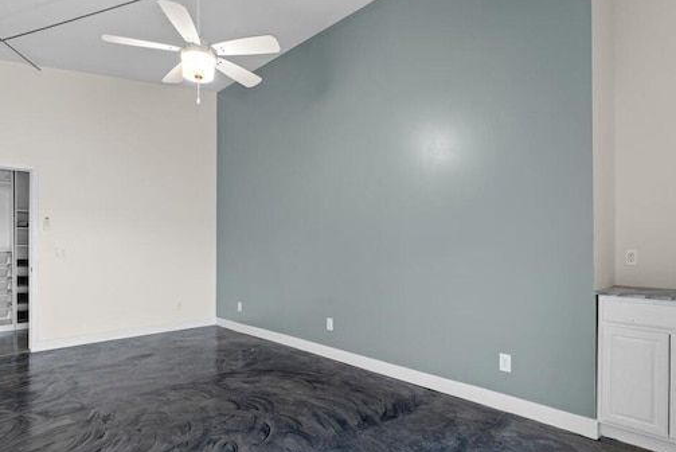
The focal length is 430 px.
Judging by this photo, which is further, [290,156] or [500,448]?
[290,156]

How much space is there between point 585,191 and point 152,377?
3914 mm

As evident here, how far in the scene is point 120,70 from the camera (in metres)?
5.45

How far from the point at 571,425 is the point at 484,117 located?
2232 millimetres

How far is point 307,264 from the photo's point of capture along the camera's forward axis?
16.1 ft

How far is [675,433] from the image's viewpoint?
240 cm

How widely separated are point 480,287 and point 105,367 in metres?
3.74

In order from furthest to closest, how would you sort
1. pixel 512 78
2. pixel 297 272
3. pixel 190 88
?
pixel 190 88 > pixel 297 272 > pixel 512 78

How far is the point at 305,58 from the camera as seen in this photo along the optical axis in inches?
196

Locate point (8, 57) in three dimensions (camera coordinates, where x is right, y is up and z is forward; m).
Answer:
(-3.72, 1.89, 4.93)

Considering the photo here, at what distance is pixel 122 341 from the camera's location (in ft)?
17.8

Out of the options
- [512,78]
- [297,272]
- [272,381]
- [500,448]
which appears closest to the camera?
[500,448]

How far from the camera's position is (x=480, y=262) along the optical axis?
10.9 ft

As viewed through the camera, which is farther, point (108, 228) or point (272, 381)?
point (108, 228)

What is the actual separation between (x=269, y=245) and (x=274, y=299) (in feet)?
2.25

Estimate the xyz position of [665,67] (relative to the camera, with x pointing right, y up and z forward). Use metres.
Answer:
(2.12, 1.02, 2.88)

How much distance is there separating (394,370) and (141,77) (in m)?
4.84

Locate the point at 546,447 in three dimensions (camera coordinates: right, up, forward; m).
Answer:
(1.27, -1.35, 2.57)

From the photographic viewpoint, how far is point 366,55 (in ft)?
14.0

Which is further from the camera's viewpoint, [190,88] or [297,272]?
[190,88]

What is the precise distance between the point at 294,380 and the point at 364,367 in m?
0.72

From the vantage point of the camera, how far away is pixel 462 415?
305 cm

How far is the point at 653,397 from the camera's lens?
2479 mm
